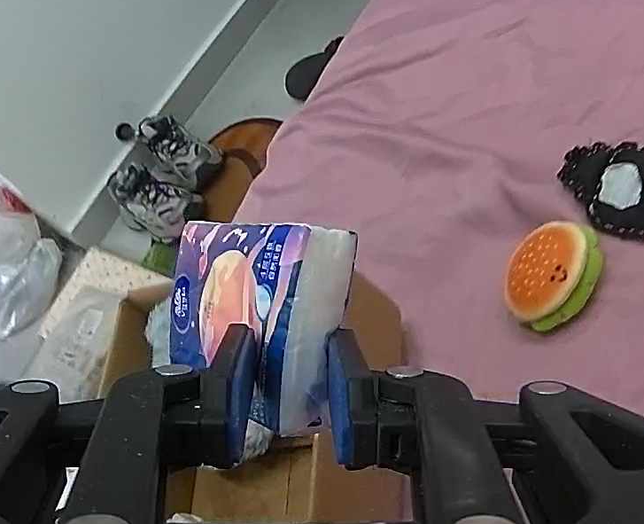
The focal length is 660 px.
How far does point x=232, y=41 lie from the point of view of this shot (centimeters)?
It's roughly 160.5 cm from the lens.
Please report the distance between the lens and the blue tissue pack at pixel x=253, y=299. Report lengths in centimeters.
About 14.2 cm.
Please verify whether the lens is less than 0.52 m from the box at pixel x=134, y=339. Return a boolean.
true
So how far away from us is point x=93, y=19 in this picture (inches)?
Around 52.4 in.
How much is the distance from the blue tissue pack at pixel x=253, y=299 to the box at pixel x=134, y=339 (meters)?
roughly 0.285 m
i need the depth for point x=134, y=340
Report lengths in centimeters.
The camera is 40.3 cm from point x=134, y=340.
